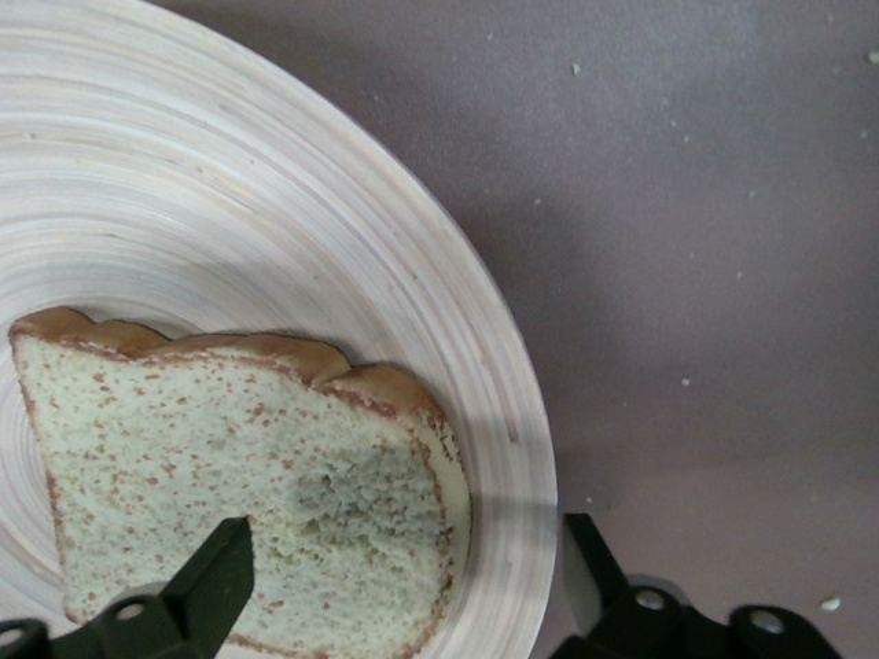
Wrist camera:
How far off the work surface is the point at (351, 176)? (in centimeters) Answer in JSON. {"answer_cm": 2.8}
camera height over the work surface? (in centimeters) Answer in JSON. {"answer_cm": 17.1}
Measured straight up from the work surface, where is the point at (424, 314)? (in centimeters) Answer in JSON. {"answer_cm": 2.8}
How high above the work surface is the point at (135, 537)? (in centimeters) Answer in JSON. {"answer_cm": 3.2}
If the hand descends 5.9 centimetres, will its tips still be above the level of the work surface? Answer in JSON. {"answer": false}
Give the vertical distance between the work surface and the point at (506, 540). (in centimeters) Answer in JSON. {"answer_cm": 3.3}
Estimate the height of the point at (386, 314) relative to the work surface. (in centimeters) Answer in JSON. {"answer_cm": 2.4}
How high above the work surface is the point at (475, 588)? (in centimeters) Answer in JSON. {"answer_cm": 3.2}
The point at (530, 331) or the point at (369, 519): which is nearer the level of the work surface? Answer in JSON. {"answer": "point at (530, 331)"}
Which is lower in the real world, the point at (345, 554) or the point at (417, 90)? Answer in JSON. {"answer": "point at (417, 90)"}
